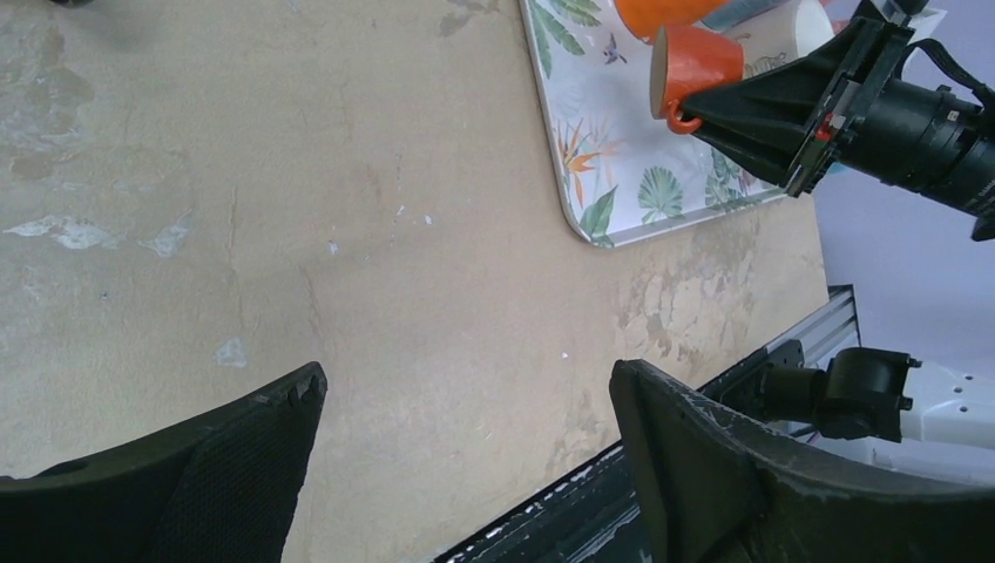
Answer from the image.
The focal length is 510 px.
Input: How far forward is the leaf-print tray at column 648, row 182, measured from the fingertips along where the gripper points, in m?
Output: 0.327
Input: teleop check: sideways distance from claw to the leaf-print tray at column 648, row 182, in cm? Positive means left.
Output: -14.9
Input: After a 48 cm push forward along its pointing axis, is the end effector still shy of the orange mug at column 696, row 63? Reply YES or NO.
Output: NO
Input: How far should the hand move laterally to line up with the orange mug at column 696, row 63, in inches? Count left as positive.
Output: -5.3
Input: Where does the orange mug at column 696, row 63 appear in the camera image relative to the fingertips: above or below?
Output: above
